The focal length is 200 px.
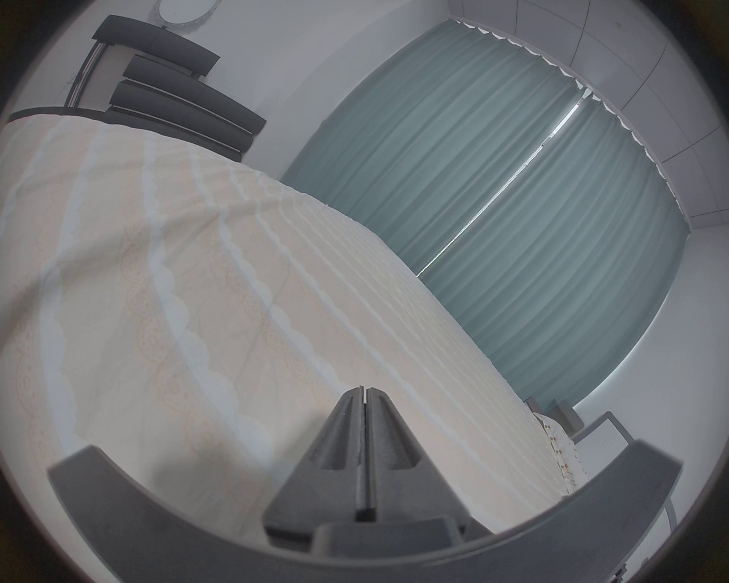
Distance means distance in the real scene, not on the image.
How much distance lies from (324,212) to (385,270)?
24.9cm

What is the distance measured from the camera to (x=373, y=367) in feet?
0.638

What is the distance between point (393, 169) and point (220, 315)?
1.599 m

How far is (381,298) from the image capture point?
36.3cm

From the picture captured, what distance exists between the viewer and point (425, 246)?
52.89 inches

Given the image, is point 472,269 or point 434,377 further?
point 472,269

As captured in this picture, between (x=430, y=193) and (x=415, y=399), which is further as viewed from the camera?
(x=430, y=193)

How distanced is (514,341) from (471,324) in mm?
348

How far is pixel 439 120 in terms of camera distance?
114.0 centimetres

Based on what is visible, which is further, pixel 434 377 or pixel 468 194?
pixel 468 194

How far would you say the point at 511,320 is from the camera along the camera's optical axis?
114.8 centimetres

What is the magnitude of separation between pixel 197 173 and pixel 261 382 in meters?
0.289

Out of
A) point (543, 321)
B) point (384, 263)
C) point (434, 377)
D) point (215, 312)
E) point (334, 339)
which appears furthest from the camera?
point (543, 321)

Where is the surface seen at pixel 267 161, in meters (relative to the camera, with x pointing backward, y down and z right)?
(-1.506, -1.209, -0.890)

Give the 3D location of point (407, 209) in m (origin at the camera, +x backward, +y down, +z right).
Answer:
(-1.363, -0.601, 0.319)

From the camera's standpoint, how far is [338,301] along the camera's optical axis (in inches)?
9.60

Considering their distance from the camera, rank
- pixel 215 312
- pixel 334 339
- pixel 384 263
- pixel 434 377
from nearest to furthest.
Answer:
pixel 215 312 → pixel 334 339 → pixel 434 377 → pixel 384 263

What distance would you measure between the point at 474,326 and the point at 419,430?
1.310 m

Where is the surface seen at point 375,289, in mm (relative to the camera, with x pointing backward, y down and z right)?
(-378, -4, 23)

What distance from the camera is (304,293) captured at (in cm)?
20.2

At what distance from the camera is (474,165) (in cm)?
111.8

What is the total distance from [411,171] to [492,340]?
4.435 feet

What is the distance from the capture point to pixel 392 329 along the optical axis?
0.974 feet
